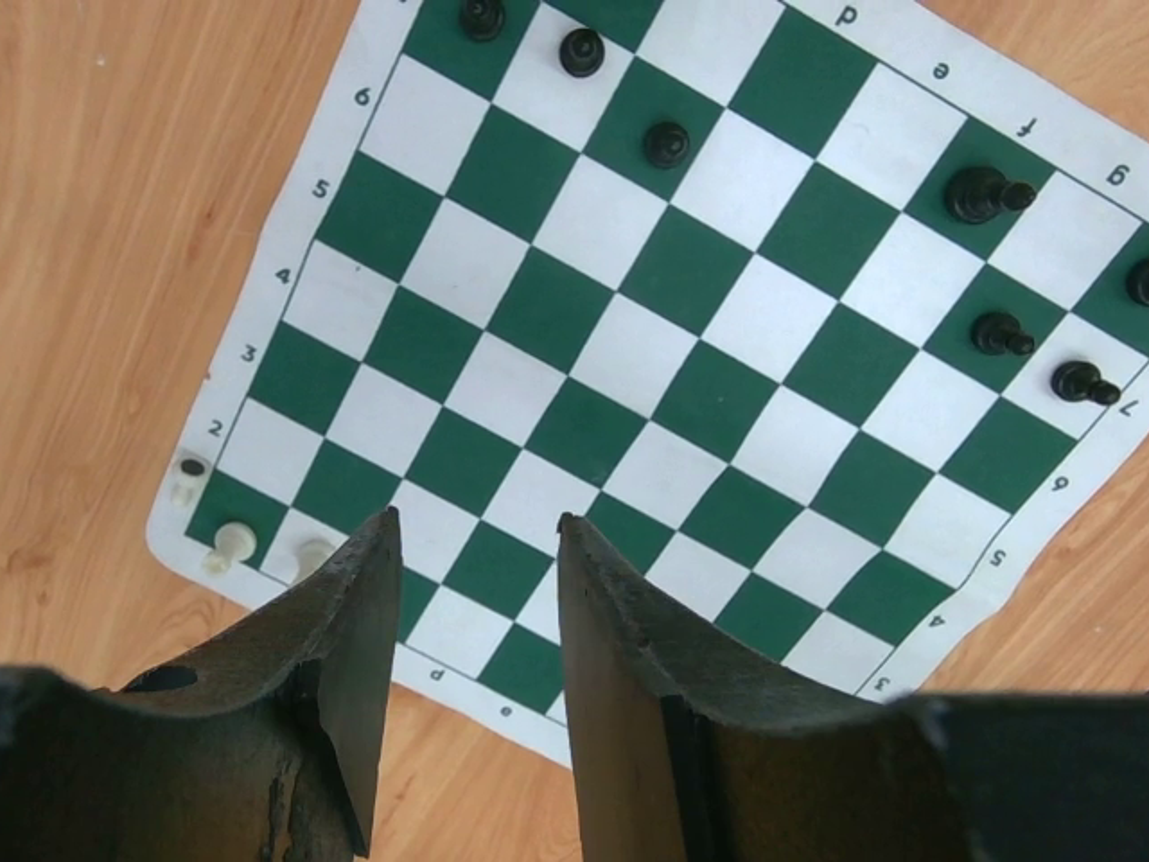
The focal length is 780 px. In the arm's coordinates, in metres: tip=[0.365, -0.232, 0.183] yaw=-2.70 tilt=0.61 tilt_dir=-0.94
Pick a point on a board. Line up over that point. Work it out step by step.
Board: pixel (553, 331)
Spot straight below the gripper: (534, 363)
Offset right in the image: about 0.007 m
Offset up in the image: about 0.013 m
Image right, in the arm's axes = (cos(yaw), sin(yaw)) = (cos(-2.70), sin(-2.70)) = (-0.904, -0.427)
Image up, in the arm's axes = (-sin(yaw), cos(yaw)) = (0.427, -0.904)
Move = offset right * image right + offset up * image up = 0.007 * (-0.904, -0.427) + 0.013 * (0.427, -0.904) = (-0.001, -0.015) m
Goal = tip + move = (0.365, -0.232) + (-0.001, -0.015) = (0.364, -0.247) m
Distance to move = sqrt((-0.001)^2 + (-0.015)^2) = 0.015 m
Lined up before the move (within 0.02 m)? 0.015 < 0.02, so yes
